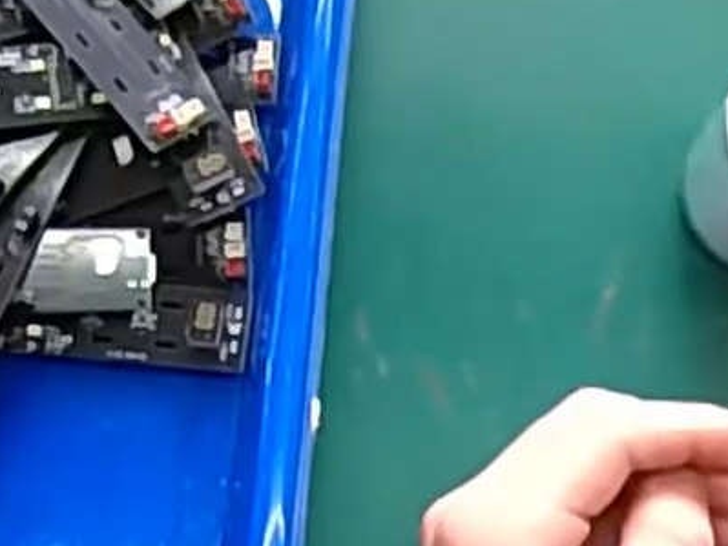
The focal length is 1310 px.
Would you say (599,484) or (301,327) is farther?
(301,327)

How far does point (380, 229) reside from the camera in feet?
1.354

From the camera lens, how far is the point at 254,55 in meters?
0.391

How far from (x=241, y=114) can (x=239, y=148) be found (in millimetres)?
19

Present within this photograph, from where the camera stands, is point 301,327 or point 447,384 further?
point 447,384

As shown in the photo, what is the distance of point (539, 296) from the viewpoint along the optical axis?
0.408 metres

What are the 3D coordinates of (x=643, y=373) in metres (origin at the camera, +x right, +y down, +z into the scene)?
(0.083, 0.030, 0.398)

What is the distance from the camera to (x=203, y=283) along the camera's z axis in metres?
0.368

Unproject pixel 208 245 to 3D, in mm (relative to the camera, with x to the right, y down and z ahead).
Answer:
(-44, -8, 368)

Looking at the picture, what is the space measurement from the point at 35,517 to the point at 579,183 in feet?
0.654

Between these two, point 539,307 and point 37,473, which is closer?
point 37,473

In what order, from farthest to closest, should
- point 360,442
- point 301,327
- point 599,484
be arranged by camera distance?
point 360,442, point 301,327, point 599,484

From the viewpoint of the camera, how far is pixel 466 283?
1.340 ft

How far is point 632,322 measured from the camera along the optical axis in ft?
1.328

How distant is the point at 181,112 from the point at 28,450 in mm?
101

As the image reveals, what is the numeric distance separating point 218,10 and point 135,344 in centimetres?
10.4

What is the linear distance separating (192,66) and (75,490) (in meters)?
0.126

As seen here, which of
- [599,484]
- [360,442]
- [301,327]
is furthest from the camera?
[360,442]

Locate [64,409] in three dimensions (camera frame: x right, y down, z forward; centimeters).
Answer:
(-8.2, 3.8, 35.6)

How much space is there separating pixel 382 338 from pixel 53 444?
0.340ft

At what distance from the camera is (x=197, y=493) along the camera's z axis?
35.6 cm

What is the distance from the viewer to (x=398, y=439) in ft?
1.268

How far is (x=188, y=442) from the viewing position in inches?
14.18
